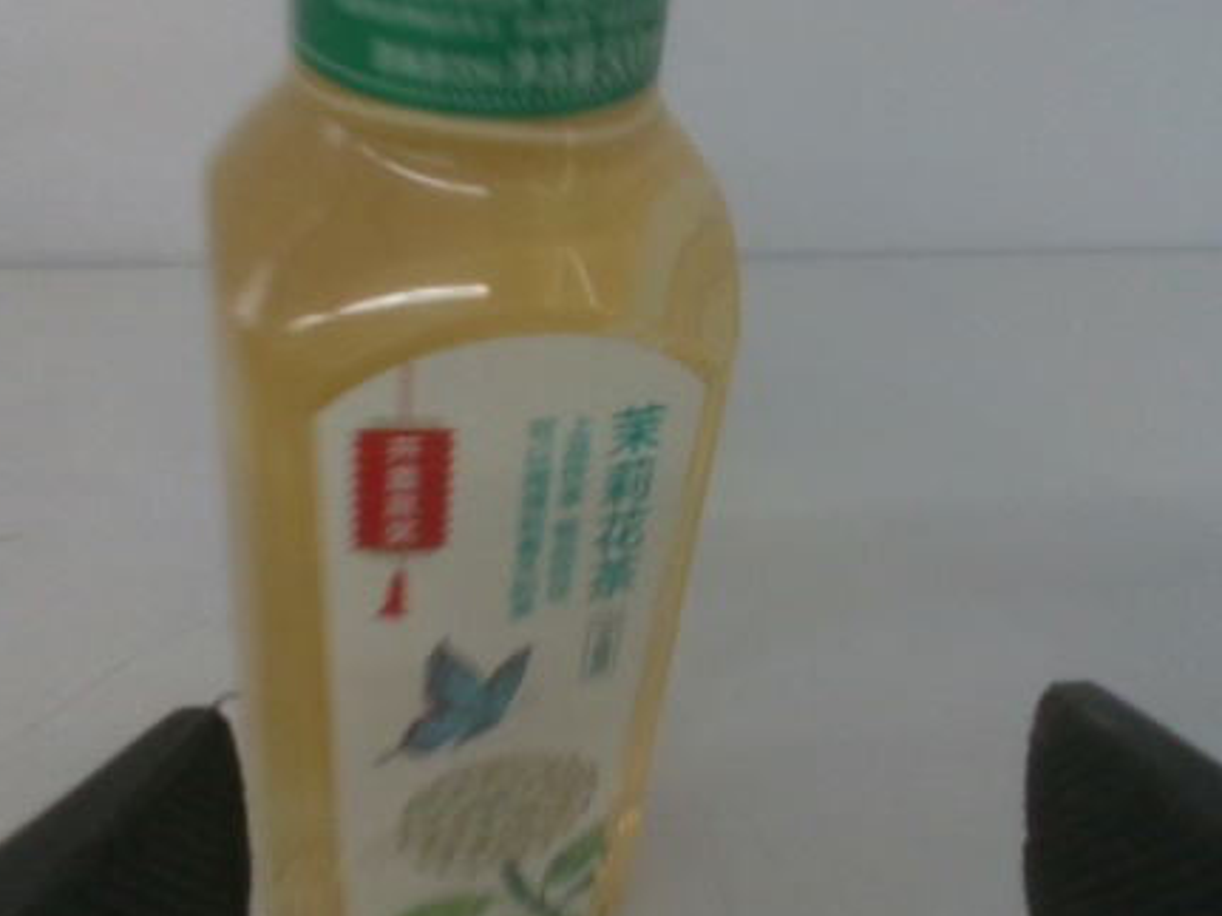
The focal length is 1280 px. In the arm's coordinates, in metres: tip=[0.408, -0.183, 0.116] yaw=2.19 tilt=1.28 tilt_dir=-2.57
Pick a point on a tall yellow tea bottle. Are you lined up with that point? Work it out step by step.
Tall yellow tea bottle: pixel (477, 520)
Going straight down, the gripper lands: below the picture
Gap right in the picture ~ -0.017 m
Gap up in the picture ~ 0.033 m
Picture right, in the arm's axes = (cos(yaw), sin(yaw)) = (cos(2.19), sin(2.19)) = (-0.580, 0.814)
Picture up, in the arm's axes = (-sin(yaw), cos(yaw)) = (-0.814, -0.580)
Move = gap right * picture right + gap up * picture up = -0.017 * (-0.580, 0.814) + 0.033 * (-0.814, -0.580) = (-0.017, -0.033) m
New position = tip + move = (0.408, -0.183) + (-0.017, -0.033) = (0.391, -0.216) m
Distance to move = sqrt((-0.017)**2 + (-0.033)**2) = 0.037 m
Lined up (within 0.02 m)? 0.037 >= 0.02, so no
